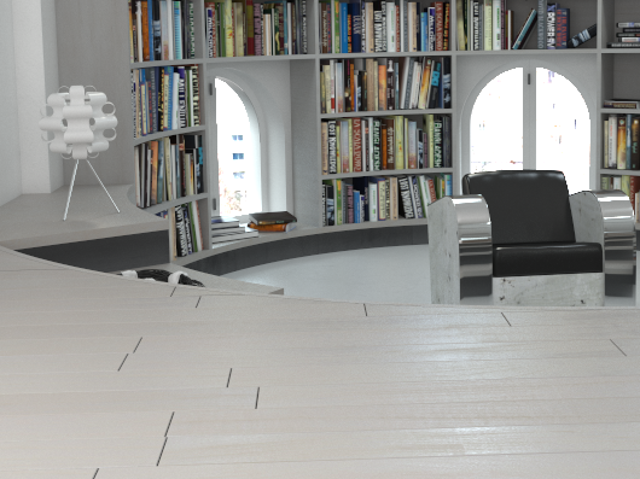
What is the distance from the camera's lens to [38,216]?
4.37 meters

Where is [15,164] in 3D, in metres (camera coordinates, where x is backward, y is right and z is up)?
(-4.89, -1.38, 0.34)

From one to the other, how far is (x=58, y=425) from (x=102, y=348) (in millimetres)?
493

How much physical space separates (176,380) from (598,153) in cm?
506

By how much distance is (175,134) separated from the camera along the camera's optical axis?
19.6ft

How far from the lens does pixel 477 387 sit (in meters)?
2.18

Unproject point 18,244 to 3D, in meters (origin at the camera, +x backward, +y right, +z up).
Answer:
(-3.90, -1.09, -0.01)

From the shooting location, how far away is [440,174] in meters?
7.31

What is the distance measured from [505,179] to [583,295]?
29.9 inches

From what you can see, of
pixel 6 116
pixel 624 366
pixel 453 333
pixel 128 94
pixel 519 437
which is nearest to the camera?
pixel 519 437

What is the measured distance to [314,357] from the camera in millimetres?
2404

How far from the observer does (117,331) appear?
8.73 feet

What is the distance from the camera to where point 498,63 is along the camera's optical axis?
7.24 meters

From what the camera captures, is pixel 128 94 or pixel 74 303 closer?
pixel 74 303

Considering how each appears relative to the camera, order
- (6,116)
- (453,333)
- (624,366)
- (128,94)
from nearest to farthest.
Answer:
(624,366), (453,333), (6,116), (128,94)

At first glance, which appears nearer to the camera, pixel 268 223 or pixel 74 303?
pixel 74 303

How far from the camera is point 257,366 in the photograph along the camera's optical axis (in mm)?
2355

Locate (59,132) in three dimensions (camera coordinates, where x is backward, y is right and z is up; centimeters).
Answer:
(-424, -103, 43)

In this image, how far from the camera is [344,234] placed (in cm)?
697

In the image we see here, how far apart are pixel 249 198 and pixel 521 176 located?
912 inches

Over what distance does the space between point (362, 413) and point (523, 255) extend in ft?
9.41

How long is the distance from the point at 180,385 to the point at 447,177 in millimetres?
5038

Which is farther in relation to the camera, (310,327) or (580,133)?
(580,133)
